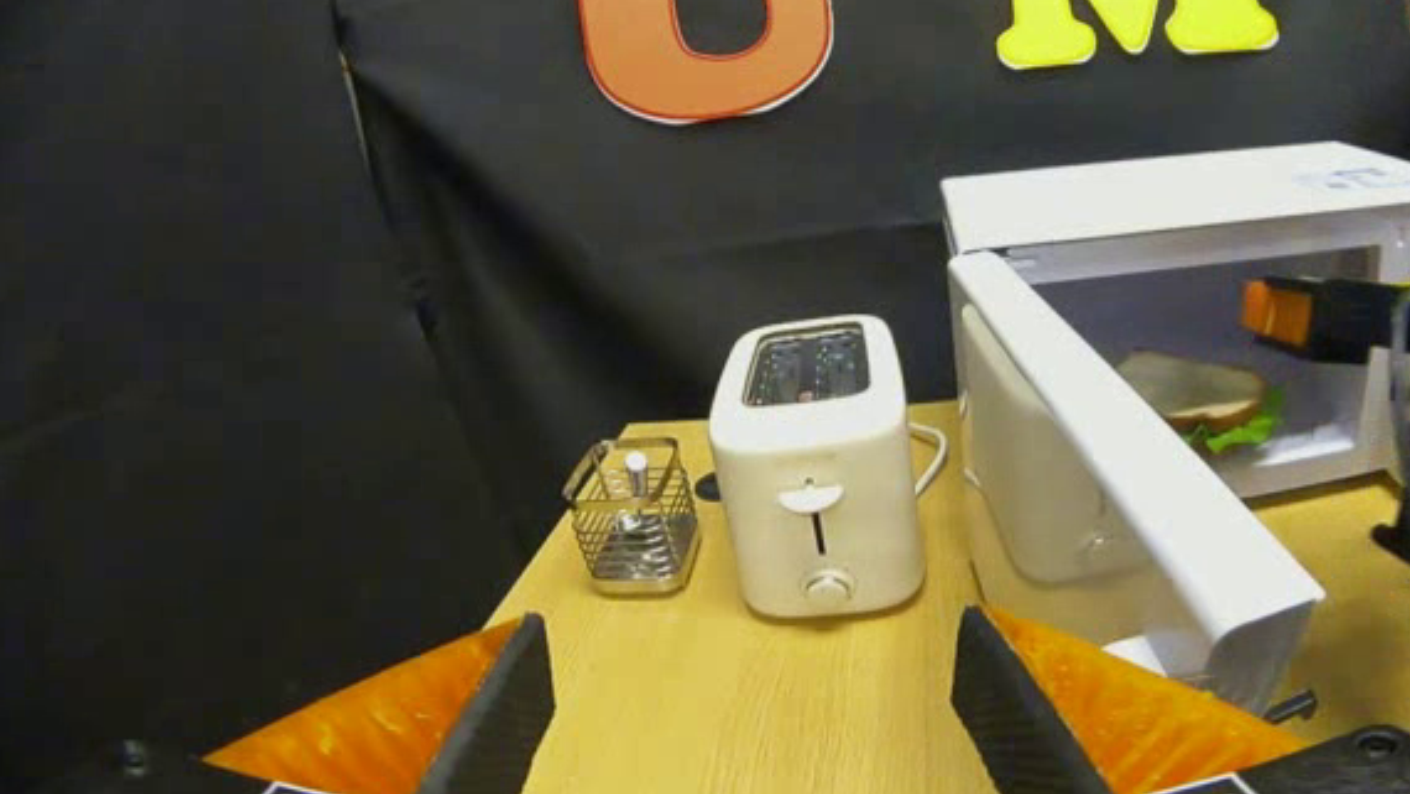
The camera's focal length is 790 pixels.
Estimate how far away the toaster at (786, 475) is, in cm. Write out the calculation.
True size ≈ 11.7 cm
Edges: (717, 485), (913, 457)
Size in the image = √((913 − 717)² + (485 − 457)²) = 198 px
Distance = focal length × true size / size in the image = 790 × 11.7 / 198 = 46.7 cm
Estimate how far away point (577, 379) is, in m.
0.90
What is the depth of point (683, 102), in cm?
81.6
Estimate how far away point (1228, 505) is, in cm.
17.8
